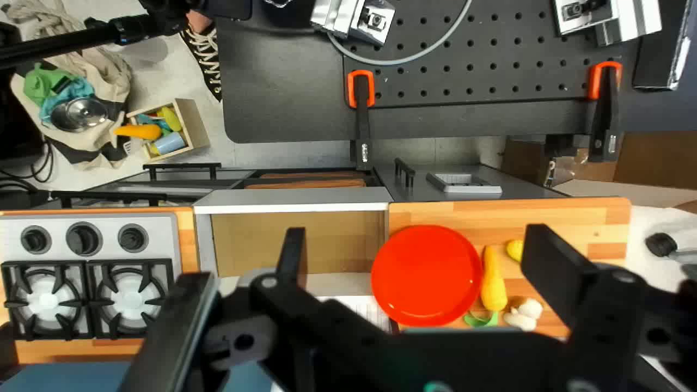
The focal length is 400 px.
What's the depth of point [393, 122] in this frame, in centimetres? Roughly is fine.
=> about 48 centimetres
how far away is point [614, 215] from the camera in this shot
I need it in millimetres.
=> about 663 millimetres
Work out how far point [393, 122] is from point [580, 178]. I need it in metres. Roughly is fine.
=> about 1.00 metres
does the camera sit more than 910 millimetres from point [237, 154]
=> yes
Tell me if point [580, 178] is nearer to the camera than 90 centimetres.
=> no
